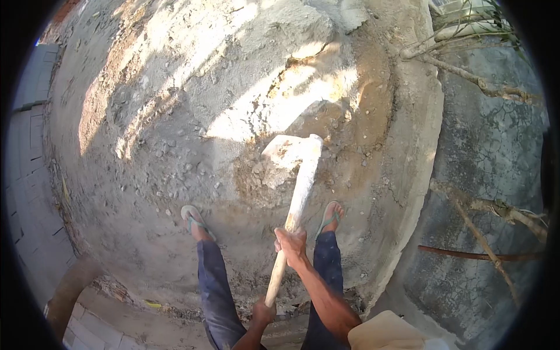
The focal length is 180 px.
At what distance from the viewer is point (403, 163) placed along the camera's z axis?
81.1 cm

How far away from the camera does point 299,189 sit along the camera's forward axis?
0.47 m

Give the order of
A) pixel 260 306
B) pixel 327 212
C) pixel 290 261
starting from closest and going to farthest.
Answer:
pixel 290 261
pixel 260 306
pixel 327 212

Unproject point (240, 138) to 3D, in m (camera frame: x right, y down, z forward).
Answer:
(-0.158, -0.136, 0.680)

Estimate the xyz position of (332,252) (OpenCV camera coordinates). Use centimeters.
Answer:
(24.5, 37.6, 77.4)

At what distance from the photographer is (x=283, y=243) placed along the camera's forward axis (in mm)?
451

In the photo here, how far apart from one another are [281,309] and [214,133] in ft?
3.94

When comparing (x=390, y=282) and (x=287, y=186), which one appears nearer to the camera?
(x=287, y=186)

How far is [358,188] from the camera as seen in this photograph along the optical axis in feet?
3.08

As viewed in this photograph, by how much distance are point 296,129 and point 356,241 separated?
0.84 metres

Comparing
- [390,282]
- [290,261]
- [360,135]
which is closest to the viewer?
[290,261]

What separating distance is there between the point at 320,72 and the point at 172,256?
48.99 inches

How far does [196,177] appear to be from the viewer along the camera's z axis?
0.75 metres

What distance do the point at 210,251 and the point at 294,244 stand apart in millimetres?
495

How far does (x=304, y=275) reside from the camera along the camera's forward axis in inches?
16.03

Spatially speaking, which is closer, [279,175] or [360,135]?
[279,175]

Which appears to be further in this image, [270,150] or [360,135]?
[360,135]

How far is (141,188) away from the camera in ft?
2.35

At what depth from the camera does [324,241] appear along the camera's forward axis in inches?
33.78

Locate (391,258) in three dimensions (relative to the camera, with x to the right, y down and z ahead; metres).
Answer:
(0.644, 0.496, 0.820)

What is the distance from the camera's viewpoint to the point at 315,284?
38.1 cm

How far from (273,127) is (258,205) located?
36.7 centimetres

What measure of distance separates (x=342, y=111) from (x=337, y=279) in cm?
69.4
